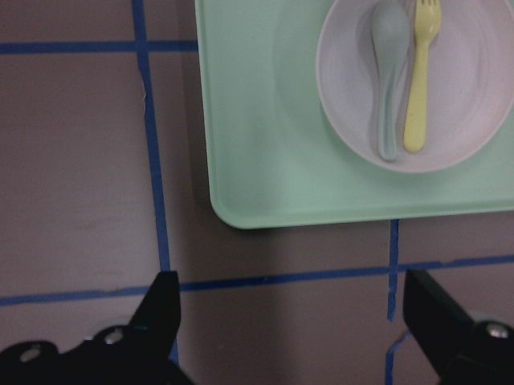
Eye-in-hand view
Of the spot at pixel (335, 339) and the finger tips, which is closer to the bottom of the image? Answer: The spot at pixel (335, 339)
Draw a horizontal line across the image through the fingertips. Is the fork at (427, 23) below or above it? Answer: Above
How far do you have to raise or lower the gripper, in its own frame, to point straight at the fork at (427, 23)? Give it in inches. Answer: 5.9 up
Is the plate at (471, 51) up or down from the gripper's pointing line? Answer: up
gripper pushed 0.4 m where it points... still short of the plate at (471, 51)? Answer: No
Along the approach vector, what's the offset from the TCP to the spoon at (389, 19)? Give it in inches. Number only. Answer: 8.6
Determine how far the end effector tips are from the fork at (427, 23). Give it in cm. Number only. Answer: 30.0
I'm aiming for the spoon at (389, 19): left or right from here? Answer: right
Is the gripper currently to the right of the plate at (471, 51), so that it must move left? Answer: No
